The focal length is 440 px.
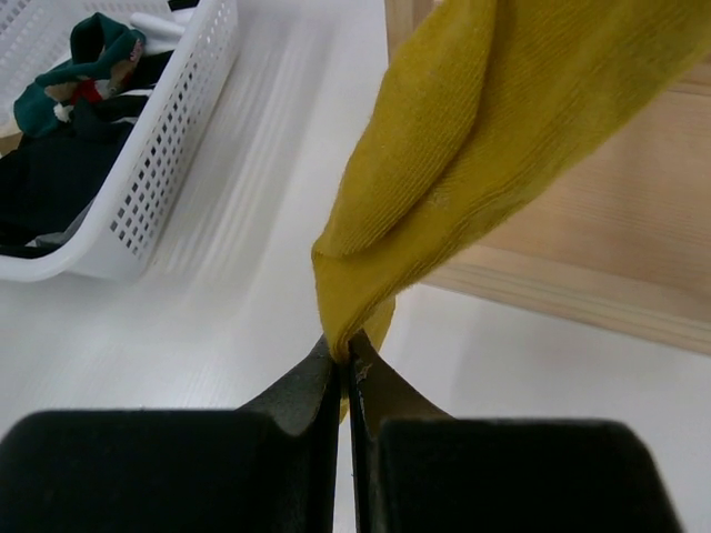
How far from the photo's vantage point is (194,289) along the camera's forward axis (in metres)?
0.343

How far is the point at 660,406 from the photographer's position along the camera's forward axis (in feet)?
0.876

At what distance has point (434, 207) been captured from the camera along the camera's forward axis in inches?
3.59

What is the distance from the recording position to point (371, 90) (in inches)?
15.99

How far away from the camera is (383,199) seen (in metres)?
0.093

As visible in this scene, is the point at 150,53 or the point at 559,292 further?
the point at 150,53

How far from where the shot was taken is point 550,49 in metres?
0.075

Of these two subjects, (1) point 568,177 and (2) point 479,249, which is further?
(1) point 568,177

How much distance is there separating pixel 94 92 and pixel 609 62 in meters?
0.405

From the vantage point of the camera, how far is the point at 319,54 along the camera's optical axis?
43.5 centimetres

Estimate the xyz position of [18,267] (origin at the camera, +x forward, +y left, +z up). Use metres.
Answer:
(0.246, 0.193, 0.002)

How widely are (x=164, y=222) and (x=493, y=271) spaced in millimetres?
274

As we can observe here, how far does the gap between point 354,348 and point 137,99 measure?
0.323m

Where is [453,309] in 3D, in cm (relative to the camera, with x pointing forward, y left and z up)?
(31.0, -7.0, -2.8)

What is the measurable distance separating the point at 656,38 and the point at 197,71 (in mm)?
348

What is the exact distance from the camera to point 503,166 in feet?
0.273

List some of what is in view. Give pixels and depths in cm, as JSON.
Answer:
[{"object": "mustard sock", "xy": [478, 156], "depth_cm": 8.5}]

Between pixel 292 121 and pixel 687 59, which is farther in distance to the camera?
pixel 292 121
